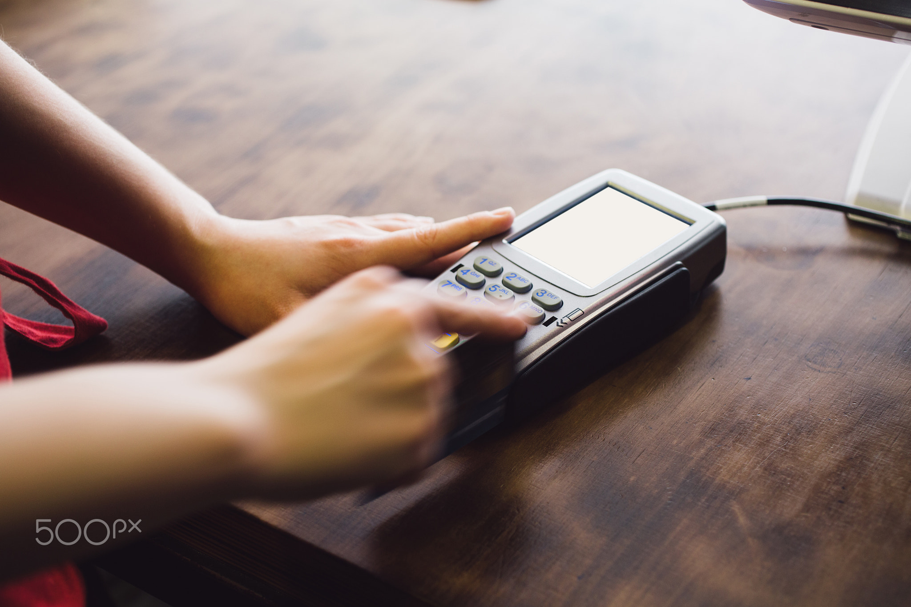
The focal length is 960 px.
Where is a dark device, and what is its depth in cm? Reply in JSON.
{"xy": [576, 292], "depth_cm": 41.4}
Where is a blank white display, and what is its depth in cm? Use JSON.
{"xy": [600, 237], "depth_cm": 44.5}
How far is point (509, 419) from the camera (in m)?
0.391
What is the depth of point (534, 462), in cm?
38.3
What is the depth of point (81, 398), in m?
0.285
